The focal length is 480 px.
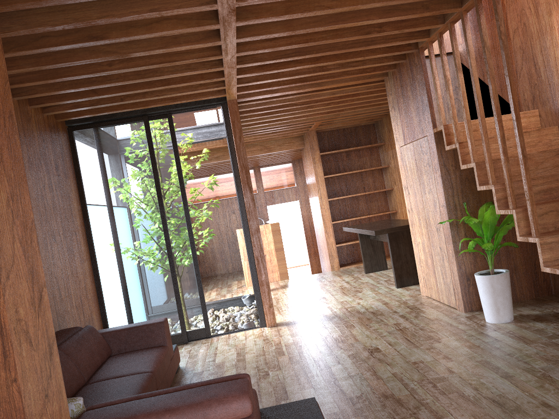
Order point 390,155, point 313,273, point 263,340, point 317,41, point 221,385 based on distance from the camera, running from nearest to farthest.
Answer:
point 221,385 < point 317,41 < point 263,340 < point 390,155 < point 313,273

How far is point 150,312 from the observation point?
15.6 feet

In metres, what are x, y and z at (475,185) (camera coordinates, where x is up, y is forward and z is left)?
(0.23, 4.16, -1.61)

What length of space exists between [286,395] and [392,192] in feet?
18.1

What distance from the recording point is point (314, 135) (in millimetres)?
7833

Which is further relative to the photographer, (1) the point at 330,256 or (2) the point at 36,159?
(1) the point at 330,256

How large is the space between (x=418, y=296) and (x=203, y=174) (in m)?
6.07

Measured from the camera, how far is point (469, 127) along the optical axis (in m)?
3.60

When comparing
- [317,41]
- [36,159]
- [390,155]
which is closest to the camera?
[317,41]

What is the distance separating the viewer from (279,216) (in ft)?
41.0

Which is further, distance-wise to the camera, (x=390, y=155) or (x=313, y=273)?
(x=313, y=273)

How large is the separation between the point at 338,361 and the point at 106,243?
258 cm

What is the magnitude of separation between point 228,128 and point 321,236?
375 cm

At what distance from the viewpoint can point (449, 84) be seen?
380cm

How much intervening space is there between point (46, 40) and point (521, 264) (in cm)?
396

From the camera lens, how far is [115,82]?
3631 millimetres

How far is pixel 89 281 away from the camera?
4.52m

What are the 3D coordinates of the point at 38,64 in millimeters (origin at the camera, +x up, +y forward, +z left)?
(928, 3039, 1563)

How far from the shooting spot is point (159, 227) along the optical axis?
4756 millimetres

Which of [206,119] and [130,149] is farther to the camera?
[206,119]

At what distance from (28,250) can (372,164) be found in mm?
7309

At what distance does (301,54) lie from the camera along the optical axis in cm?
377

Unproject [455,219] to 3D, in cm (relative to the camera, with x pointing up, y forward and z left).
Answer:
(-6, 414, -144)
